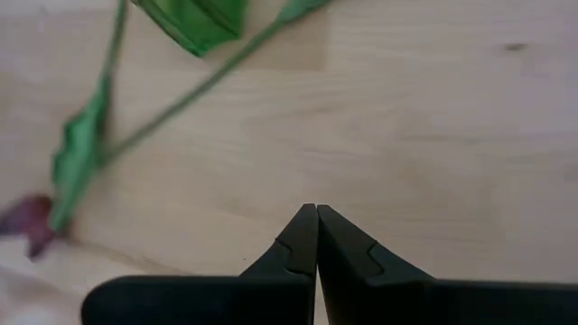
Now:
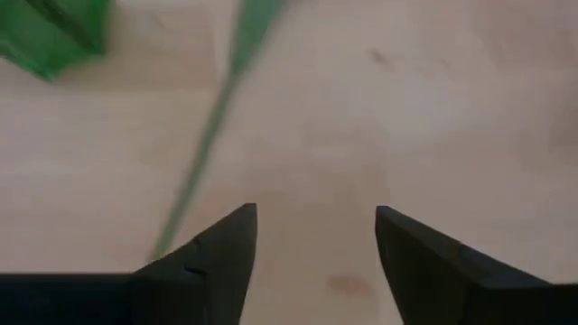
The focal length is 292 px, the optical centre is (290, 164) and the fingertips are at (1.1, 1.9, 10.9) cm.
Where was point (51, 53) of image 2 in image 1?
[203, 37]
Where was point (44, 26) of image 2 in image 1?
[201, 17]
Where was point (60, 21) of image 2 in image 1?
[211, 13]
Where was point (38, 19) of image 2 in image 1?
[197, 11]
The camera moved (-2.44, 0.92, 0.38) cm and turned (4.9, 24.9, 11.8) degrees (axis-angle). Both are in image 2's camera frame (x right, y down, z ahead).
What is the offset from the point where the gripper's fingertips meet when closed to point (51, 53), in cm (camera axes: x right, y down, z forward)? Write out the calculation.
In image 1: (203, 37)
Lens distortion: small
Corrected for the turn = (203, 37) rotated by (-4.9, -24.9, -11.8) degrees = (8, 74)
Shift in x = 8 - 51 = -43 px
Pixels from centre = 8 - 290 = -282 px
Depth = (focal length · move right - pixels from centre · move ahead) / shift = (292 · (-2.44) - (-282) · 0.38) / (-43) = (-712.48 - (-107.16)) / (-43) = -605.32 / (-43) = 14.1 cm
Right of the camera ≈ -11.7 cm
Down from the camera ≈ -5.4 cm
From the fingertips = (right, down, depth) - fingertips = (-11.7, -5.4, 14.1) - (1.1, 1.9, 10.9) = (-12.8, -7.3, 3.2) cm
Would closing now pinch that exact spot? no
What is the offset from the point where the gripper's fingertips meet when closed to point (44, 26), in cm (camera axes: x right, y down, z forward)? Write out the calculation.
In image 1: (201, 17)
Lens distortion: small
Corrected for the turn = (201, 17) rotated by (-4.9, -24.9, -11.8) degrees = (0, 50)
Shift in x = 0 - 44 = -44 px
Pixels from centre = 0 - 290 = -290 px
Depth = (focal length · move right - pixels from centre · move ahead) / shift = (292 · (-2.44) - (-290) · 0.38) / (-44) = (-712.48 - (-110.2)) / (-44) = -602.28 / (-44) = 13.7 cm
Right of the camera ≈ -11.7 cm
Down from the camera ≈ -6.6 cm
From the fingertips = (right, down, depth) - fingertips = (-11.7, -6.6, 13.7) - (1.1, 1.9, 10.9) = (-12.8, -8.5, 2.8) cm
Would closing now pinch that exact spot? no
